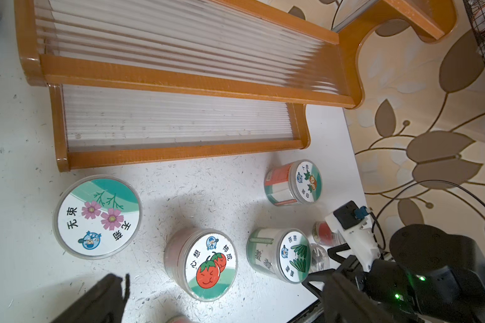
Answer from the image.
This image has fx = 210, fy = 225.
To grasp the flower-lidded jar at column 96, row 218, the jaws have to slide left.
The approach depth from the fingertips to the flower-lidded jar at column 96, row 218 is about 0.113 m.
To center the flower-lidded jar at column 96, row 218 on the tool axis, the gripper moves 0.135 m left and 0.058 m down.
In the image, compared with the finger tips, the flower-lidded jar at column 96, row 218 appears higher.
